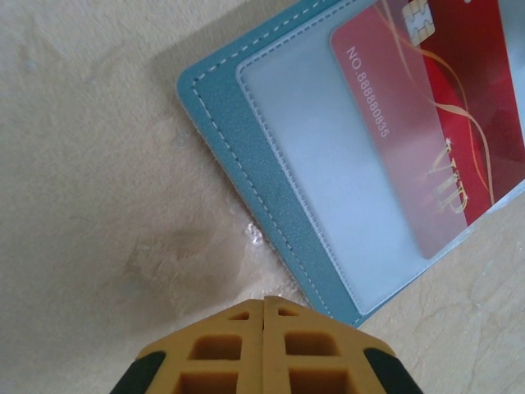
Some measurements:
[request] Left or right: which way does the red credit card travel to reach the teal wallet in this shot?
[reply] Left.
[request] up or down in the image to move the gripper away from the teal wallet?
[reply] Down.
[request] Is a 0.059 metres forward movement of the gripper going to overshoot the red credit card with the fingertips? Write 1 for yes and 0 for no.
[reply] 1
